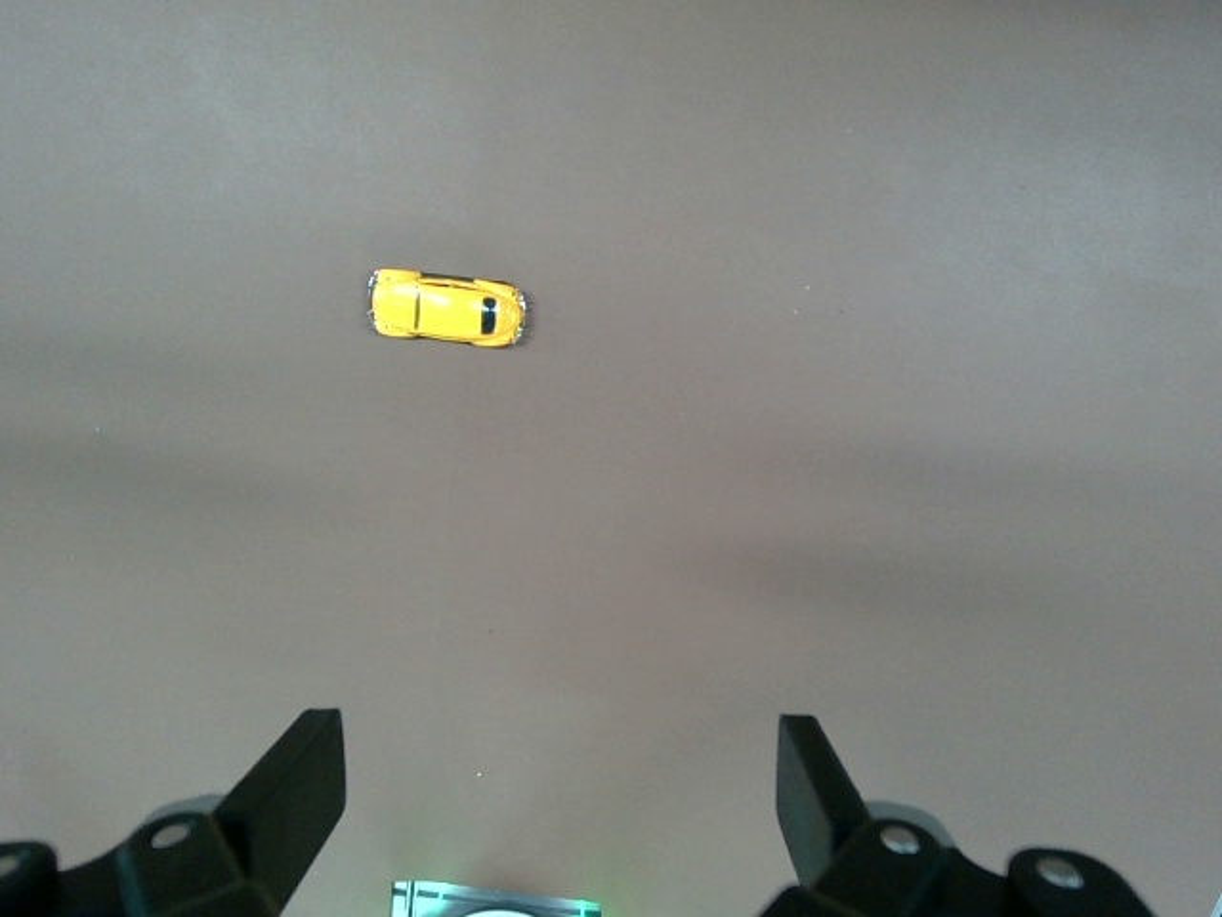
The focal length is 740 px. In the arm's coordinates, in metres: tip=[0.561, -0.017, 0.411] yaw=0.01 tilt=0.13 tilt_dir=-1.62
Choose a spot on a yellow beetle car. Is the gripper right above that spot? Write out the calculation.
Yellow beetle car: pixel (413, 304)
Spot straight below the gripper: (599, 408)
Error right in the image ~ -0.127 m
Error up in the image ~ 0.080 m
Image right, in the arm's axes = (cos(yaw), sin(yaw)) = (cos(0.01), sin(0.01)) = (1.000, 0.010)
Image up, in the arm's axes = (-sin(yaw), cos(yaw)) = (-0.010, 1.000)
Move = error right * image right + error up * image up = -0.127 * (1.000, 0.010) + 0.080 * (-0.010, 1.000) = (-0.128, 0.079) m
New position = tip + move = (0.561, -0.017) + (-0.128, 0.079) = (0.433, 0.062) m
Distance to move = sqrt((-0.128)**2 + 0.079**2) = 0.150 m
Lined up (within 0.02 m)? 0.150 >= 0.02, so no
